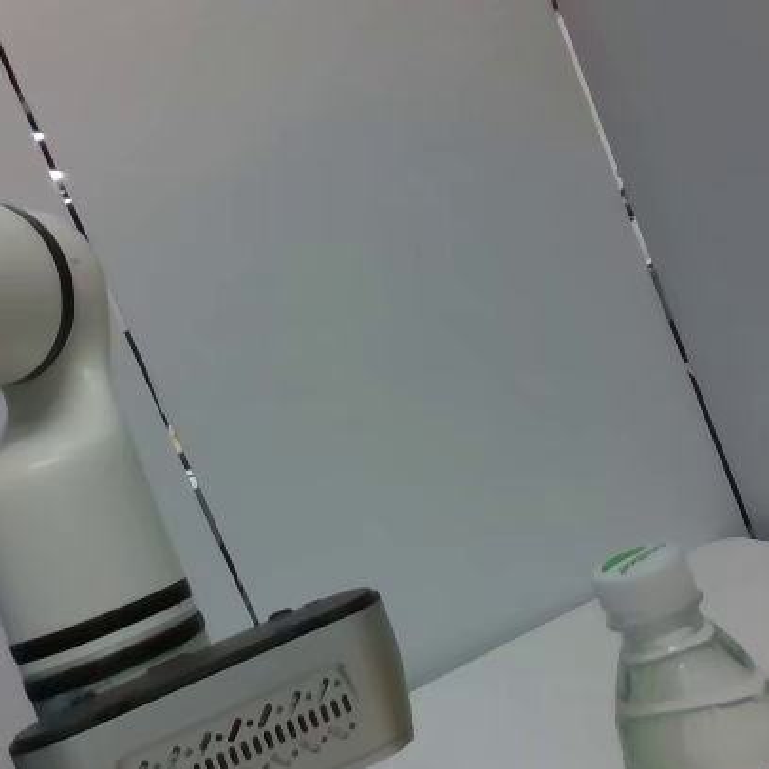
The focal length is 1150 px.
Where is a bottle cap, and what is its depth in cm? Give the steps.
Position in the image: (642, 587)
Edges: (598, 601), (689, 568)
Size in the image = sqrt((689 - 598)^2 + (601 - 568)^2) = 97 px
Real size ≈ 3.2 cm
Depth = focal length * real size / size in the image = 1150 * 3.2 / 97 = 37.9 cm
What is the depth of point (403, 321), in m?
0.895
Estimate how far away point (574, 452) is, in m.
0.932
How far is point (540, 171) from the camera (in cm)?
91.0
